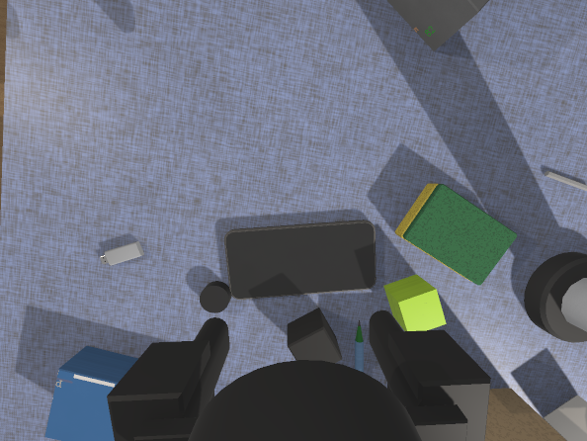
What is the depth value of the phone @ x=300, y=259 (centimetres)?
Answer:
24.2 centimetres
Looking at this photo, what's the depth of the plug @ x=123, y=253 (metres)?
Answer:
0.240 metres
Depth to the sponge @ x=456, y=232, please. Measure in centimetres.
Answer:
22.3 centimetres
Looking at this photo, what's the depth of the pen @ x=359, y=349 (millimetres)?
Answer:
257 millimetres
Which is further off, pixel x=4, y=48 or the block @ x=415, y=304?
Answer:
pixel x=4, y=48
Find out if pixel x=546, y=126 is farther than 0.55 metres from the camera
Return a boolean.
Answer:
false
